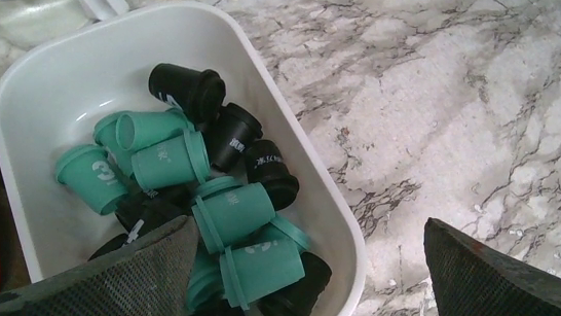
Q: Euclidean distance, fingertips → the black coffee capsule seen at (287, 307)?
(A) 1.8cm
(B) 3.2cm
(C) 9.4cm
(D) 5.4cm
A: (C)
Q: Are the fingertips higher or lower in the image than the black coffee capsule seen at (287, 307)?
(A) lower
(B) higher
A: (B)
